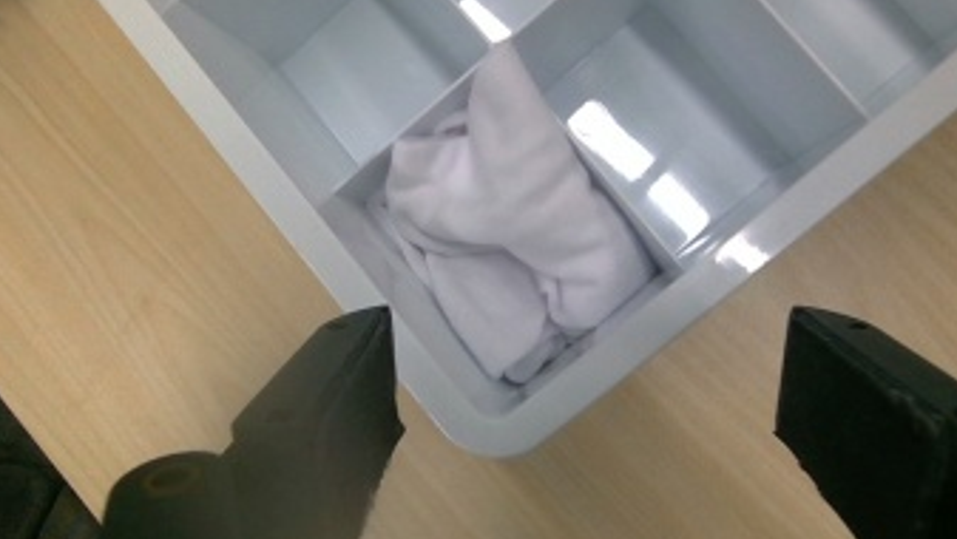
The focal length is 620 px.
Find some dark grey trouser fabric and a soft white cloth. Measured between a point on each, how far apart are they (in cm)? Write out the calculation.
Dark grey trouser fabric: at (12, 520), depth ≈ 32.2 cm
Soft white cloth: at (523, 251), depth ≈ 16.6 cm
Offset across the image ≈ 30.0 cm
Depth offset = 32.2 − 16.6 = 15.6 cm
Distance = √(offset across the image² + depth offset²) = √(30.0² + 15.6²) = 33.8 cm
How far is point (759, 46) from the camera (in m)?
0.173
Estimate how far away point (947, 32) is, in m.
0.193
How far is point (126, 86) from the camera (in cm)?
23.1
